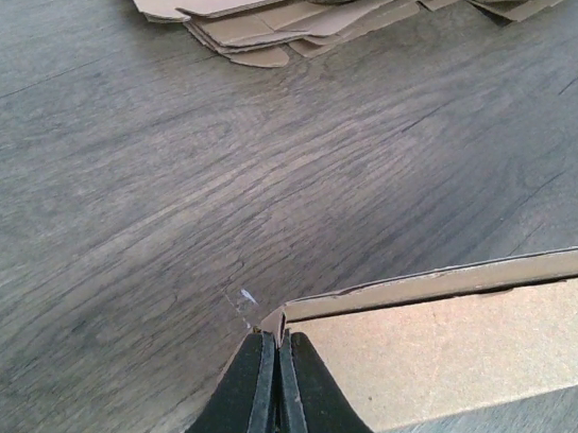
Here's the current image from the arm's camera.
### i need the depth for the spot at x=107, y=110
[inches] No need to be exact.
Around 12 inches.

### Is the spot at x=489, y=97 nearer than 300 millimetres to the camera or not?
No.

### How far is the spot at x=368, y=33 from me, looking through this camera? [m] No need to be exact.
Around 0.40 metres.

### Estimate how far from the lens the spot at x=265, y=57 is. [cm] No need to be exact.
Around 34 centimetres.

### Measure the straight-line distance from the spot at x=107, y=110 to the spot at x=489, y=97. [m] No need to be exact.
Around 0.33 metres.

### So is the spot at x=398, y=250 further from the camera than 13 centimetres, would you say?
Yes.

